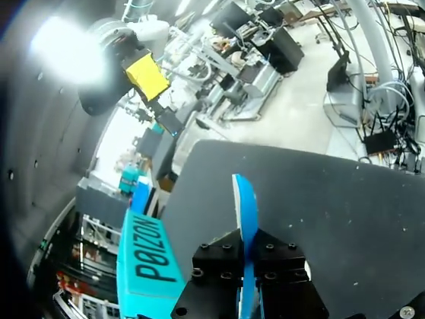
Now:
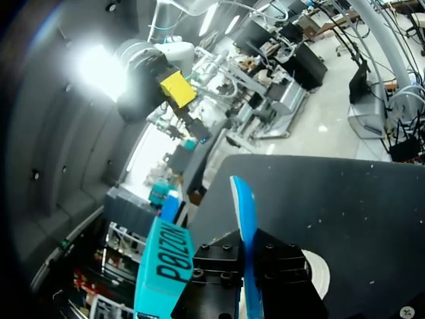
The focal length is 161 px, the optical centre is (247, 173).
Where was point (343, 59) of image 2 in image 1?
[322, 46]
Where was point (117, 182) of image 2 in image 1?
[87, 170]
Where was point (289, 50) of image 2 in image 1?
[267, 34]
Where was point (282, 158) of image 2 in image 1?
[258, 148]
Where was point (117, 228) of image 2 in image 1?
[90, 219]
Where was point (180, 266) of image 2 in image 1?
[158, 263]
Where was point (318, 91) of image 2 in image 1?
[292, 76]
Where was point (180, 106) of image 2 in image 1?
[149, 98]
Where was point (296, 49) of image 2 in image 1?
[275, 33]
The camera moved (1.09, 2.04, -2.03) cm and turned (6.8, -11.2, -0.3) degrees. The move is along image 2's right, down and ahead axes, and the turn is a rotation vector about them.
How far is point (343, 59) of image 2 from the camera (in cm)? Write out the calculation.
Same point in image 1: (322, 46)
Lens distortion: too large to triangulate
Estimated depth ≈ 148.2 cm
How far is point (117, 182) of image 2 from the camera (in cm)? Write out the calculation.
Same point in image 1: (87, 170)
Lens distortion: too large to triangulate
Estimated depth ≈ 399.6 cm
